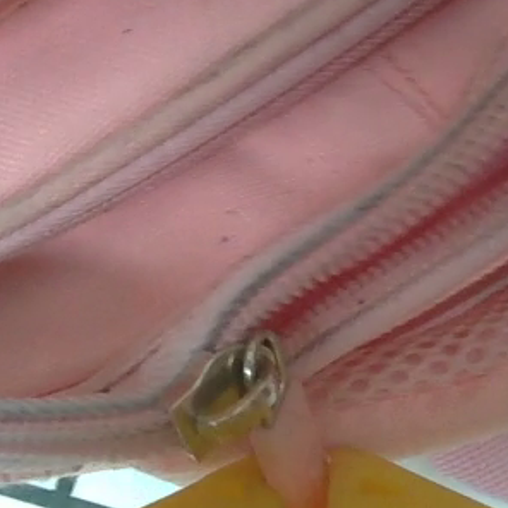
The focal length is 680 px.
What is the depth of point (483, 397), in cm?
10.7
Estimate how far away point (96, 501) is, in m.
0.146
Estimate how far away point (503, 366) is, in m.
0.108
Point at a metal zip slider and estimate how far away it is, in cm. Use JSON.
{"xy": [230, 395], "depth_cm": 9.9}
